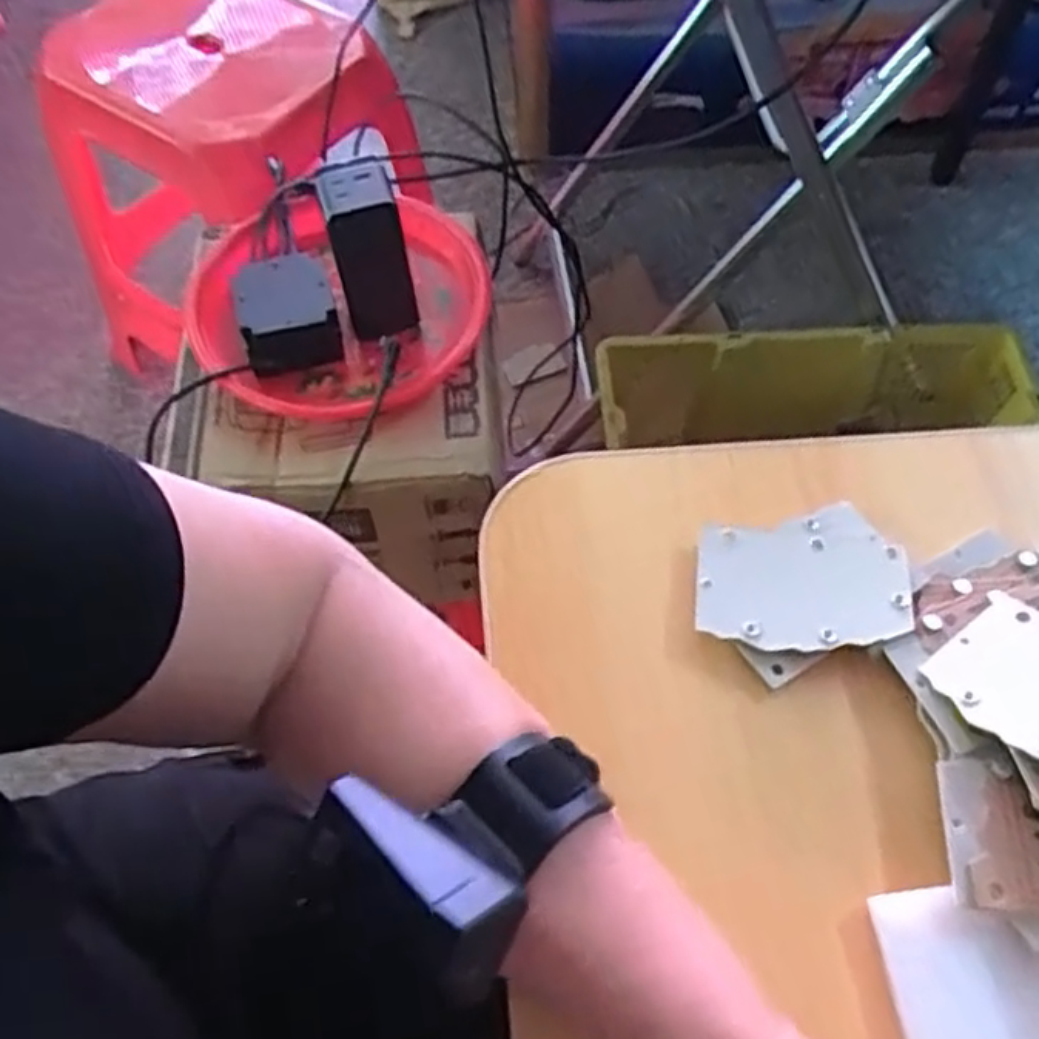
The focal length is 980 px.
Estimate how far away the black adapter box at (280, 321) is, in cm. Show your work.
Endpoints: (275, 256), (298, 371)
Actual span ≈ 9.2 cm
Span in pixels = √((298 - 275)² + (371 - 256)²) = 117 px
Depth = focal length × actual span / span in pixels = 980 × 9.2 / 117 = 77.1 cm
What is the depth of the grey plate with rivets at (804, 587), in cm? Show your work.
Endpoints: (694, 597), (909, 566)
Actual span ≈ 8.9 cm
Span in pixels = √((909 - 694)² + (597 - 566)²) = 217 px
Depth = focal length × actual span / span in pixels = 980 × 8.9 / 217 = 40.2 cm
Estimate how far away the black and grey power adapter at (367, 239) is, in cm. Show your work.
Endpoints: (348, 163), (393, 336)
Actual span ≈ 13.9 cm
Span in pixels = √((393 - 348)² + (336 - 163)²) = 179 px
Depth = focal length × actual span / span in pixels = 980 × 13.9 / 179 = 76.1 cm
